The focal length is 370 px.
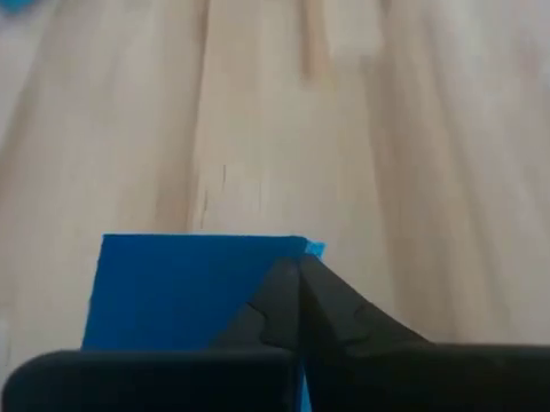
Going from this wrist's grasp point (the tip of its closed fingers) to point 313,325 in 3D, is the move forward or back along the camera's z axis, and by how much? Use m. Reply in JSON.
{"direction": "back", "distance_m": 0.029}

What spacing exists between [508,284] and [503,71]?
0.153 metres

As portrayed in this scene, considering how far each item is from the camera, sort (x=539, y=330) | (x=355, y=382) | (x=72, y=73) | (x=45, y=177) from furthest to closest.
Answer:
(x=72, y=73), (x=45, y=177), (x=539, y=330), (x=355, y=382)

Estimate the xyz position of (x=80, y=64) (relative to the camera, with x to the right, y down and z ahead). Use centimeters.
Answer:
(-15.2, -11.1, 28.3)

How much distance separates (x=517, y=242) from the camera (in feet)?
0.661

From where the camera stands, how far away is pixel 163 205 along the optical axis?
0.724ft

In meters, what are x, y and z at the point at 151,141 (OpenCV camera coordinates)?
(-0.082, -0.043, 0.244)

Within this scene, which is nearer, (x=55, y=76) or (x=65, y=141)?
(x=65, y=141)

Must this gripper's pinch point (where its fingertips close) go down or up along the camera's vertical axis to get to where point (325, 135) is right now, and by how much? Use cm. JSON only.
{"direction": "up", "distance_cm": 6.4}

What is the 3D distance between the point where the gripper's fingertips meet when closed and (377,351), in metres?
0.055

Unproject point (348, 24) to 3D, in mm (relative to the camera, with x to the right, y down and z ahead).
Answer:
(57, -141, 289)

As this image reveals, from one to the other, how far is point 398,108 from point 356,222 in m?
0.090

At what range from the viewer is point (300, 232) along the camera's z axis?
0.209 metres

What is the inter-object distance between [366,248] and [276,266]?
4.64 inches

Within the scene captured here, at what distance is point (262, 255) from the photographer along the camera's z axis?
0.124 m

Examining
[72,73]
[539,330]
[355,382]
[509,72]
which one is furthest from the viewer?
[72,73]

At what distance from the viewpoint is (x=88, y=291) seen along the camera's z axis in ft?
0.646

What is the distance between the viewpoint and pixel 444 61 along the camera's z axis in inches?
10.46

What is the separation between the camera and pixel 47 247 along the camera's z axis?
0.689ft

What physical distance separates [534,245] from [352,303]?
0.175 meters

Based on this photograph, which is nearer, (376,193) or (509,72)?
(376,193)

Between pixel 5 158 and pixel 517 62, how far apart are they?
14.09 inches

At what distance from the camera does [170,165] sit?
9.21 inches

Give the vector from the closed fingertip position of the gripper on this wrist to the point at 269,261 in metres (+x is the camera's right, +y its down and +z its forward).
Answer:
(-0.008, -0.001, 0.013)

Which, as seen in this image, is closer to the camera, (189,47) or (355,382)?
(355,382)

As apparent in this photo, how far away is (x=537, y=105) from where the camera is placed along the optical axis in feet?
0.797

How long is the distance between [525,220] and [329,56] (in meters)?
0.166
